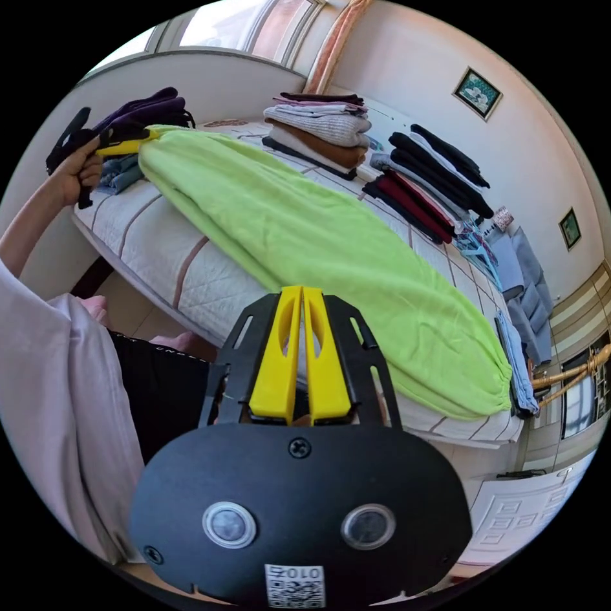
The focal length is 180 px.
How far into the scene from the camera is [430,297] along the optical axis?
0.362 metres

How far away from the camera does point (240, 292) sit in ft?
0.867

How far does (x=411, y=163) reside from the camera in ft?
1.375

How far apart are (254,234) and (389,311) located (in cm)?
26.9

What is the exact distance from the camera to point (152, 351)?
0.704 ft

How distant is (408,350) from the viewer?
280mm

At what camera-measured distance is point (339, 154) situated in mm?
514

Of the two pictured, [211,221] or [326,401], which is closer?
[326,401]

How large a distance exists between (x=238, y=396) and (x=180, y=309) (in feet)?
1.003

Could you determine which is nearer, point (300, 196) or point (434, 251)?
point (300, 196)

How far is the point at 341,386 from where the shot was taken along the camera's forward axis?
66 millimetres

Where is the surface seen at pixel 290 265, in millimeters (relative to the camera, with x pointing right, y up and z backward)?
(-24, 64, -283)

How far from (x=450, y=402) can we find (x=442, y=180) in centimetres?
62.9

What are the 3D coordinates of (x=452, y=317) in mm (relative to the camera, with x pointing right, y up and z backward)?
(373, -26, -367)

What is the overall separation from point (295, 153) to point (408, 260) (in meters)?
0.596

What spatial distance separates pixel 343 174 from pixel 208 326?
0.686 metres

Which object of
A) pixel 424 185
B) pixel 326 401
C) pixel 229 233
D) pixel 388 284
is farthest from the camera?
pixel 424 185

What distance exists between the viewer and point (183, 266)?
10.32 inches

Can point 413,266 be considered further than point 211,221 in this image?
Yes

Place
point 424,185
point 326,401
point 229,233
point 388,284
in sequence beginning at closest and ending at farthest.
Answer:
1. point 326,401
2. point 229,233
3. point 388,284
4. point 424,185

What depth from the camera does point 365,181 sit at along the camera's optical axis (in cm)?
65.2

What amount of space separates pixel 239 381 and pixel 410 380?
0.316 metres

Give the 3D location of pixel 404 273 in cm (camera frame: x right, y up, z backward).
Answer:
(22.1, 7.3, -36.5)
